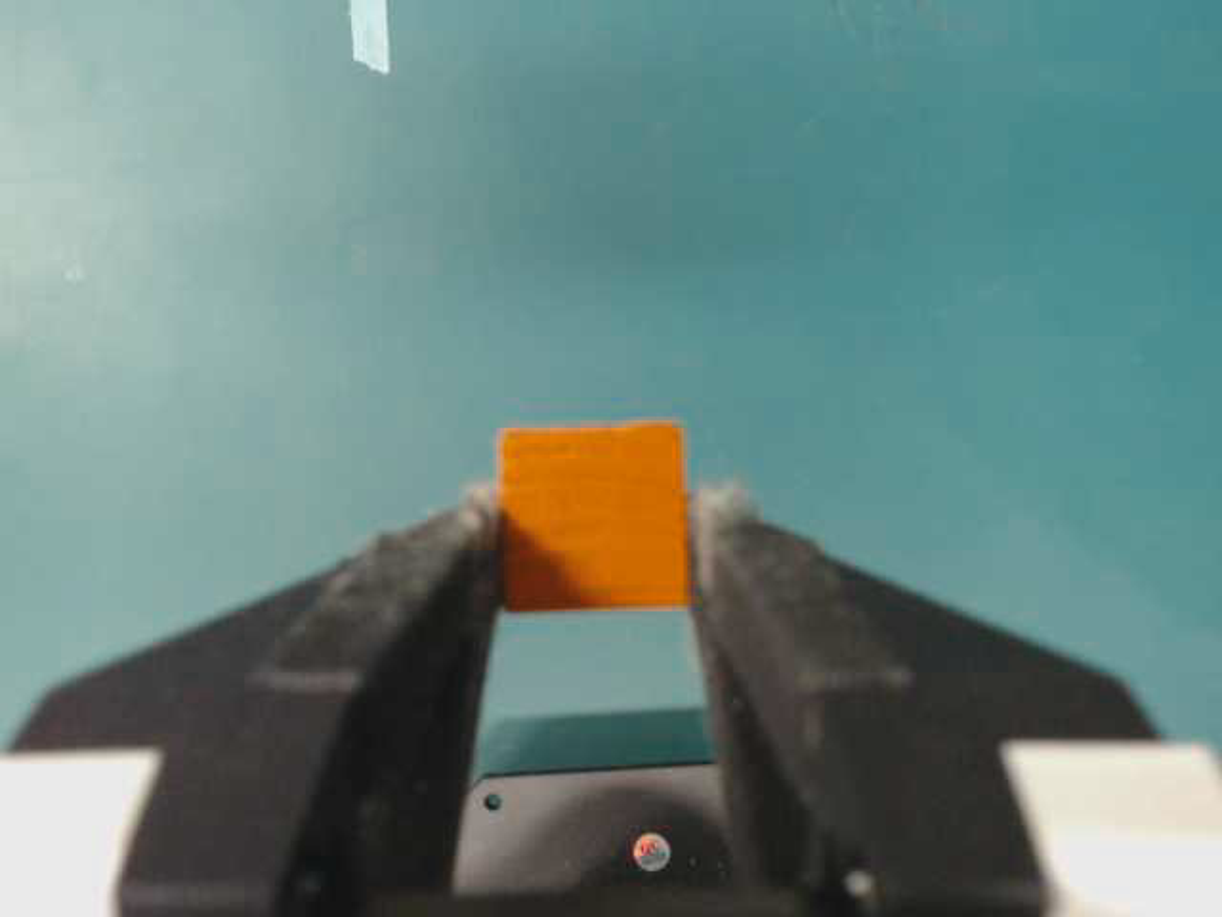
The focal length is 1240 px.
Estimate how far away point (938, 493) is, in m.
0.378
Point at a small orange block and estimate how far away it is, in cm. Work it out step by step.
Position in the image: (592, 495)
Edges: (503, 519), (685, 512)
Size in the image = √((685 − 503)² + (519 − 512)²) = 182 px
Real size ≈ 2.3 cm
Distance = focal length × real size ÷ size in the image = 1240 × 2.3 ÷ 182 = 15.7 cm
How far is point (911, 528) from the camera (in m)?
0.377
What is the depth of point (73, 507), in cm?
38.4
